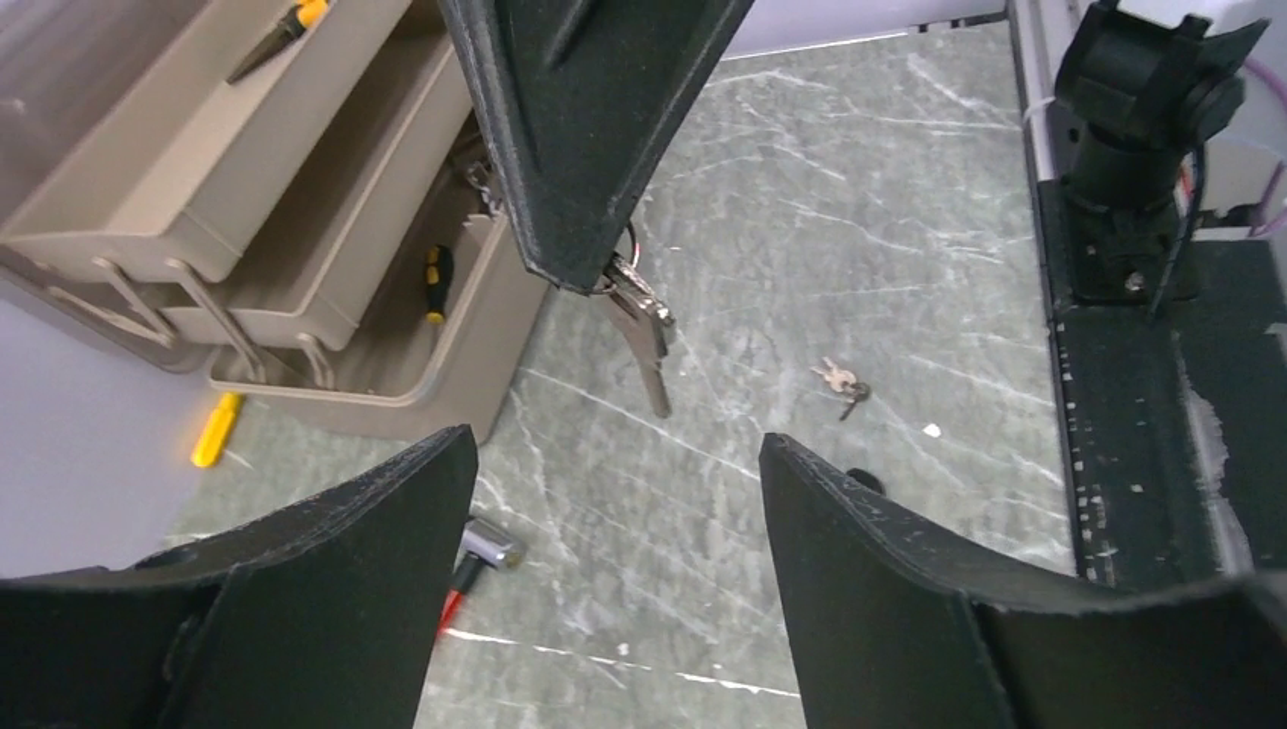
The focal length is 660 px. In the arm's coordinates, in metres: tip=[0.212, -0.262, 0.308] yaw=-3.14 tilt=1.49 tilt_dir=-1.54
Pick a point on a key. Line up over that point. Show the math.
Key: at (645, 328)
Where the gripper would land: (785, 671)
Gap right in the image ~ 0.017 m (as if seen from straight overhead; perspective puts the point's pixel left of the landing spot)
Gap up in the image ~ 0.007 m
Image right, in the arm's axes = (cos(yaw), sin(yaw)) = (cos(-3.14), sin(-3.14)) = (-1.000, -0.002)
Image up, in the arm's axes = (-sin(yaw), cos(yaw)) = (0.002, -1.000)
Move = gap right * image right + gap up * image up = 0.017 * (-1.000, -0.002) + 0.007 * (0.002, -1.000) = (-0.017, -0.007) m
New position = tip + move = (0.212, -0.262) + (-0.017, -0.007) = (0.195, -0.269) m
Length of the move = sqrt((-0.017)**2 + (-0.007)**2) = 0.018 m
Lined up before moving (within 0.02 m)? 0.018 < 0.02, so yes
